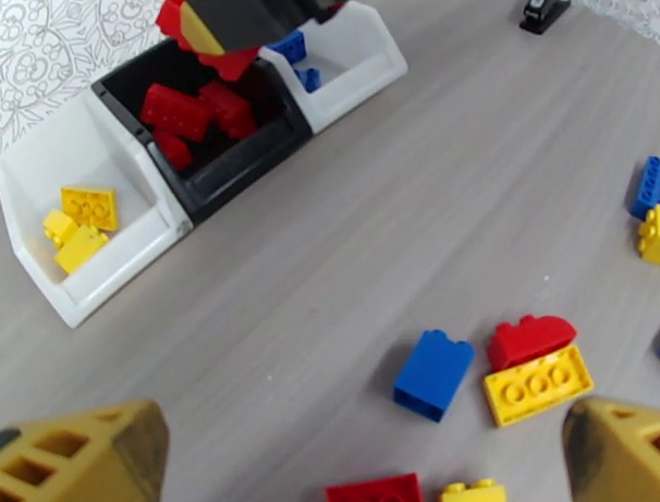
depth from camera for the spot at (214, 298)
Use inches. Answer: About 12.2 in.
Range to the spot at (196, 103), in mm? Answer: About 375 mm.
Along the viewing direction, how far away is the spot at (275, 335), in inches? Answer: About 11.4 in.
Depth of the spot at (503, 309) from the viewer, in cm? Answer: About 28.0 cm.
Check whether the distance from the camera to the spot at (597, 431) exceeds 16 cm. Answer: No.
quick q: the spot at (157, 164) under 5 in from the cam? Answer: No.
